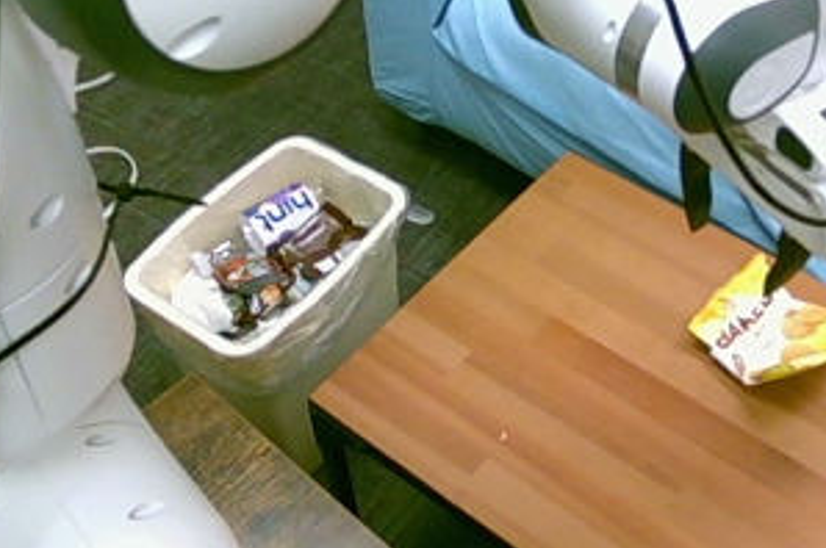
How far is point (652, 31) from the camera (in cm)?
61.2
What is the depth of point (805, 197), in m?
0.74
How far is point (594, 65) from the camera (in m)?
0.66
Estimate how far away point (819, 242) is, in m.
0.75
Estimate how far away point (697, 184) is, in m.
0.87
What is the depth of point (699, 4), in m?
0.60
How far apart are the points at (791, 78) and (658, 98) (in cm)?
8.2
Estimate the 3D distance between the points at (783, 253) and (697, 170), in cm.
10.0
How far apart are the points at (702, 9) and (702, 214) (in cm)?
32.0
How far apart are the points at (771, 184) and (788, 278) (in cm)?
10.6
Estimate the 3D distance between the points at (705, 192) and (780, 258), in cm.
9.0
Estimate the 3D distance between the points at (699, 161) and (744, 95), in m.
0.23
